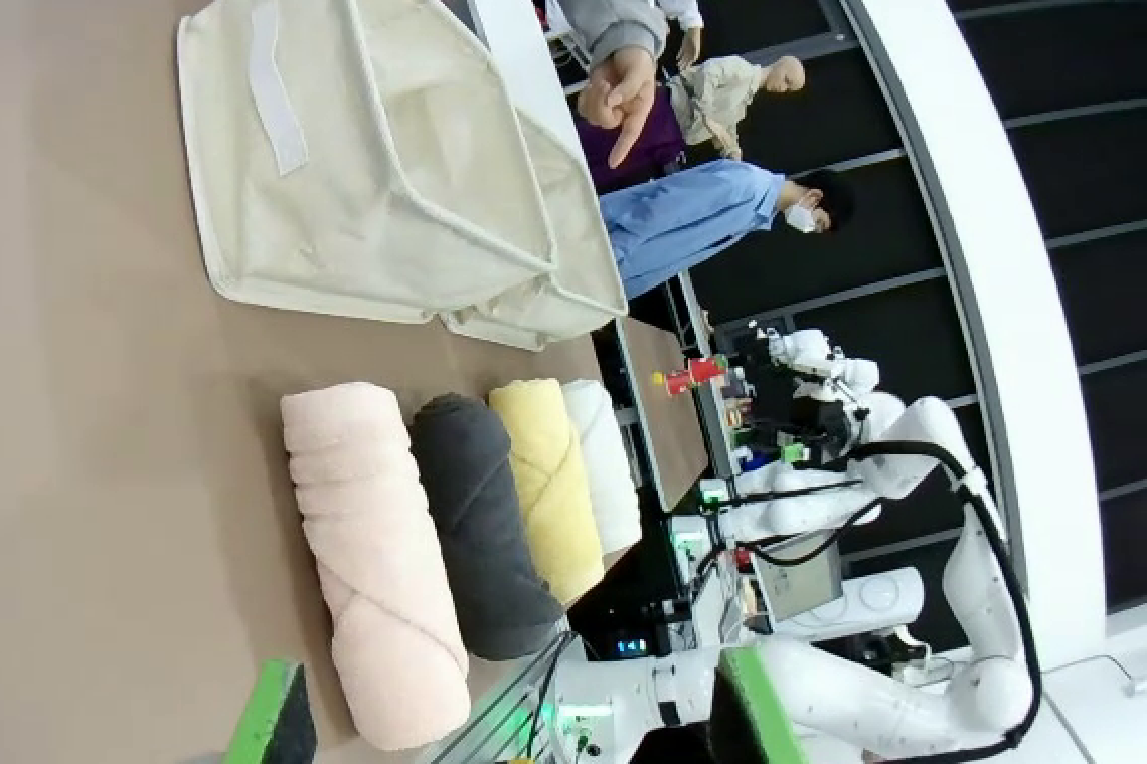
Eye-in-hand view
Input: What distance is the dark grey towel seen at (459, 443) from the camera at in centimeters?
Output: It's roughly 53.8 centimeters from the lens.
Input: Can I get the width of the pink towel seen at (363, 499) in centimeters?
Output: Somewhere near 7.4 centimeters.
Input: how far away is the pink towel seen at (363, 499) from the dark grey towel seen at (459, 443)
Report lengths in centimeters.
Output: They're about 14.7 centimeters apart.
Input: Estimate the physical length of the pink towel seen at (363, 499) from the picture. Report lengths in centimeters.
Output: It's about 21.1 centimeters long.
